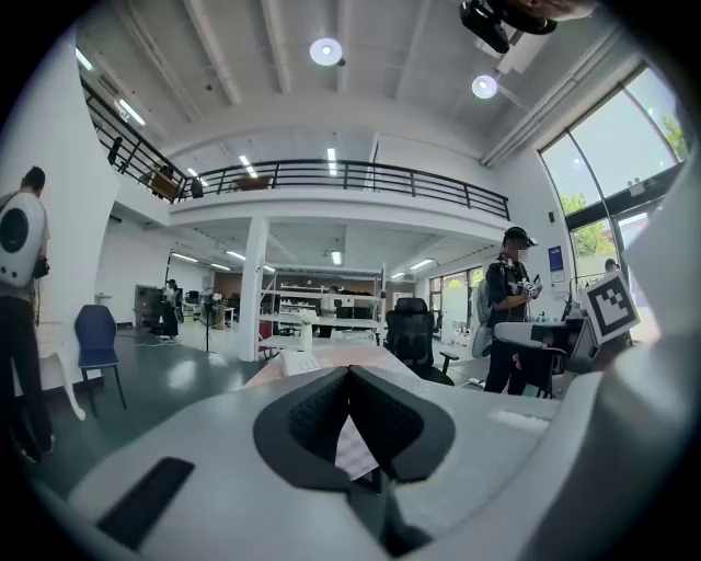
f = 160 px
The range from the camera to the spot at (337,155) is 5.2 m.
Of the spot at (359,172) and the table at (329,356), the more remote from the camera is the spot at (359,172).
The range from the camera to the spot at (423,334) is 1.7 m.
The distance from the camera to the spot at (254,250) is 2.5 m.
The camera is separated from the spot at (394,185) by 3.0 m.
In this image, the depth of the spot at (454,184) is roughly 3.1 m.
